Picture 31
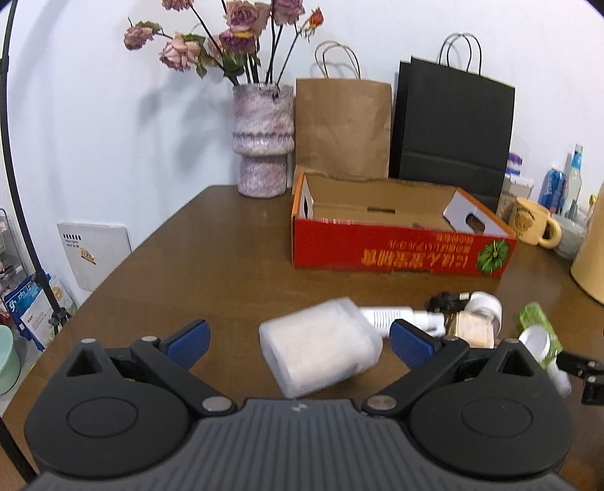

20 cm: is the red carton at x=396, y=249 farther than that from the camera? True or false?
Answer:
True.
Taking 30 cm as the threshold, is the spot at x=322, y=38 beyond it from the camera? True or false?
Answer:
True.
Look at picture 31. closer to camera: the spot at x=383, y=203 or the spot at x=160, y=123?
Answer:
The spot at x=383, y=203.
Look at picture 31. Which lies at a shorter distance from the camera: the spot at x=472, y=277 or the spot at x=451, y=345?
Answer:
The spot at x=451, y=345.
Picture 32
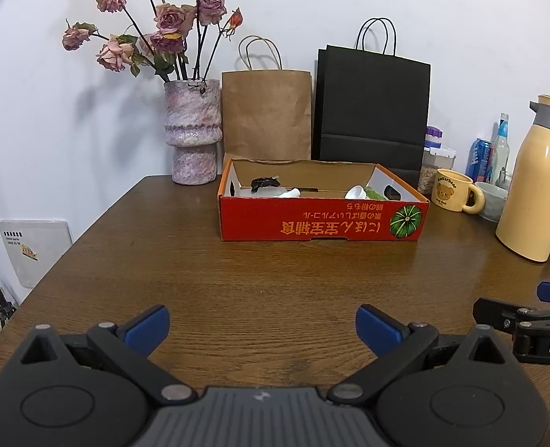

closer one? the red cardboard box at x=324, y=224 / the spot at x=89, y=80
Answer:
The red cardboard box at x=324, y=224.
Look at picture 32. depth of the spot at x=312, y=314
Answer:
Roughly 29.5 cm.
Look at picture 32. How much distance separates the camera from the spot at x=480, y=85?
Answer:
Roughly 63.9 cm.
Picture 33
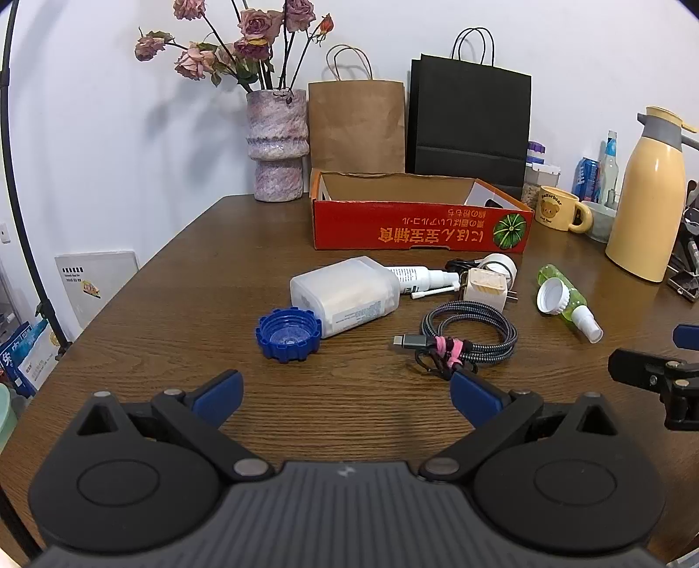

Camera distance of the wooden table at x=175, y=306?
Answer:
Roughly 32.0 cm.
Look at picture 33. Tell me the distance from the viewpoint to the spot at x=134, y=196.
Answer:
Roughly 75.0 cm.
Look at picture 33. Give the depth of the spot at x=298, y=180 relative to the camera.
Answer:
Roughly 66.6 cm.
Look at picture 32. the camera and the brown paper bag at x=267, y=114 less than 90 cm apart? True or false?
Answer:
True.
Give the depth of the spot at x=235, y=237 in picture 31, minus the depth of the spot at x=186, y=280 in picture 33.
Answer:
6.4 cm.
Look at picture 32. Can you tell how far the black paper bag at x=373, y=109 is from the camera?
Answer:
Roughly 58.2 cm.
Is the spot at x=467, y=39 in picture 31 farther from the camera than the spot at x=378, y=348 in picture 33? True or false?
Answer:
True.
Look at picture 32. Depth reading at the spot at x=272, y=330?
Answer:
Roughly 27.3 cm.
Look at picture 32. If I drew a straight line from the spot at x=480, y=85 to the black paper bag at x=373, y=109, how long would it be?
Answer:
Roughly 43.3 cm.
